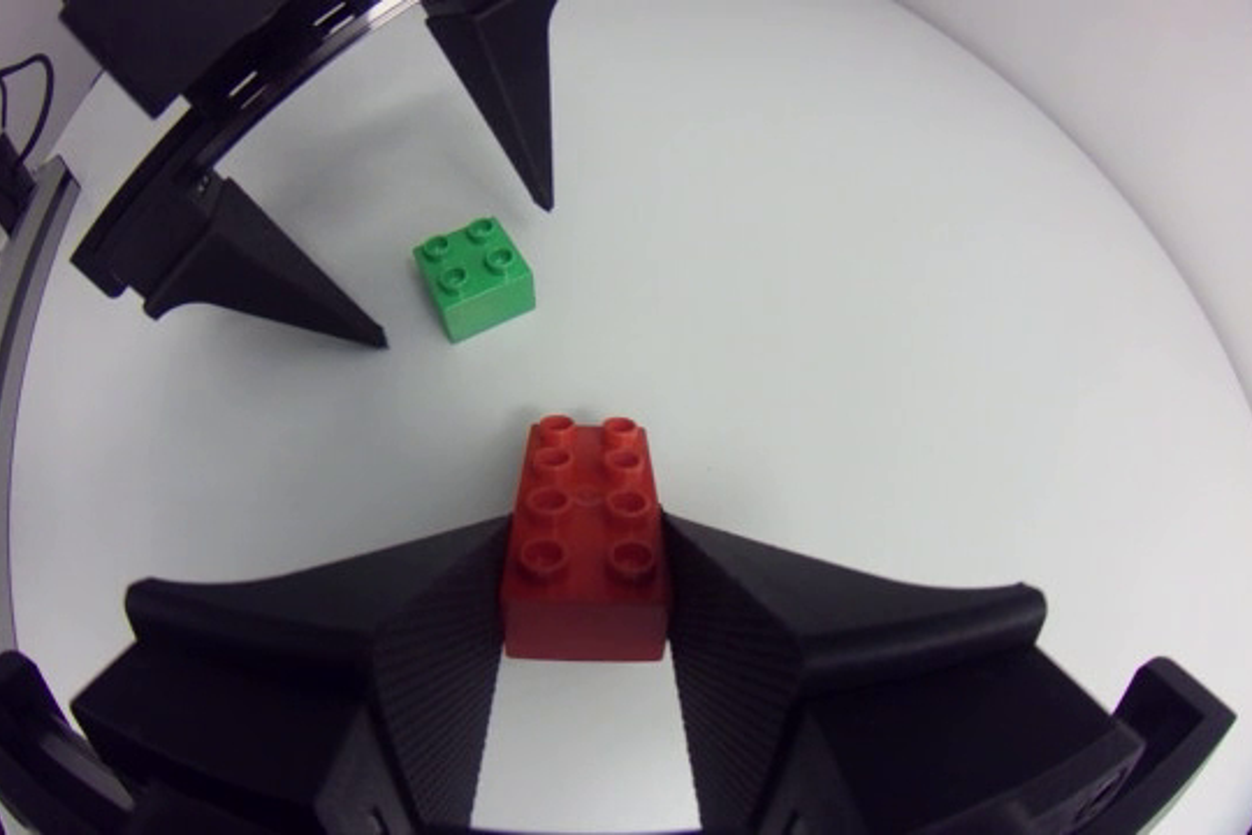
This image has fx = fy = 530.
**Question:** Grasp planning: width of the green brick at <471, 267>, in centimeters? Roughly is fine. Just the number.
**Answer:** 3

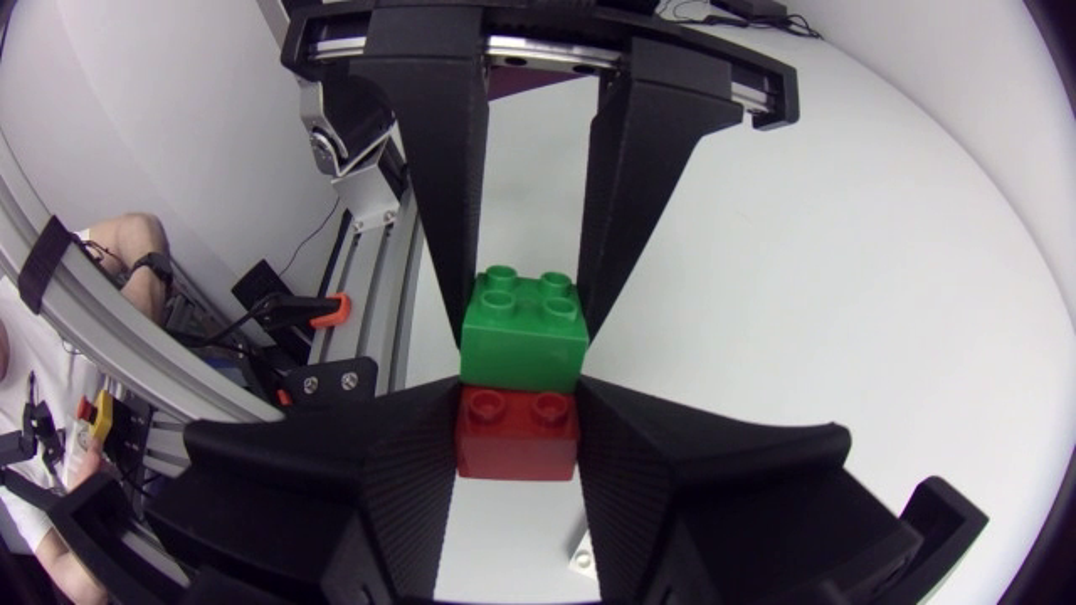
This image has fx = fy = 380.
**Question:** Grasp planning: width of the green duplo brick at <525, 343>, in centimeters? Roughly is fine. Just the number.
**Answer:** 3

